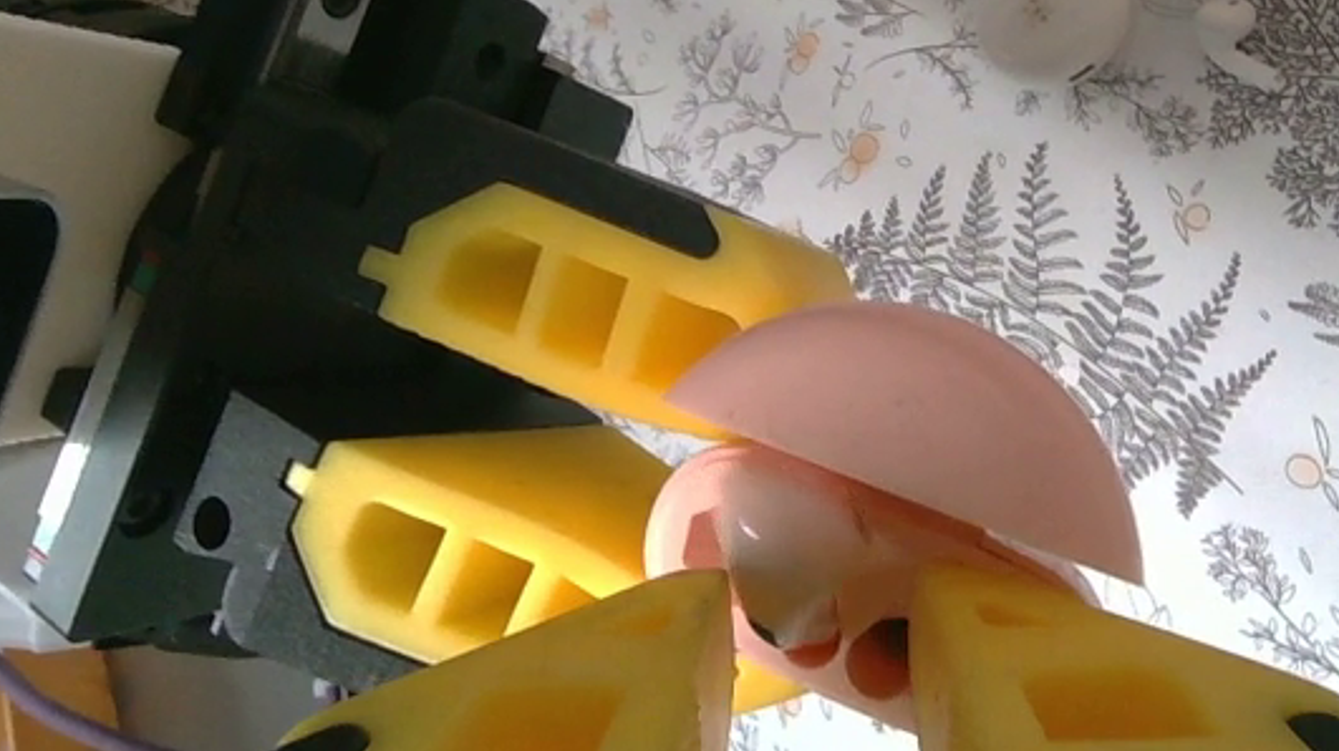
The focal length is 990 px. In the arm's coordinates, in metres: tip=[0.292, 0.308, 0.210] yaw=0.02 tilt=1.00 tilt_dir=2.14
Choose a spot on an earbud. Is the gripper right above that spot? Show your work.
Earbud: pixel (782, 553)
Where the gripper would land: (821, 611)
Gap right in the picture ≈ -0.002 m
Gap up in the picture ≈ 0.005 m
Picture right, in the arm's axes = (cos(yaw), sin(yaw)) = (cos(0.02), sin(0.02)) = (1.000, 0.020)
Picture up, in the arm's axes = (-sin(yaw), cos(yaw)) = (-0.020, 1.000)
Move = gap right · picture right + gap up · picture up = -0.002 · (1.000, 0.020) + 0.005 · (-0.020, 1.000) = (-0.002, 0.005) m
New position = tip + move = (0.292, 0.308) + (-0.002, 0.005) = (0.290, 0.313) m
Length of the move = √((-0.002)² + 0.005²) = 0.005 m
Lined up (within 0.02 m)? 0.005 < 0.02, so yes
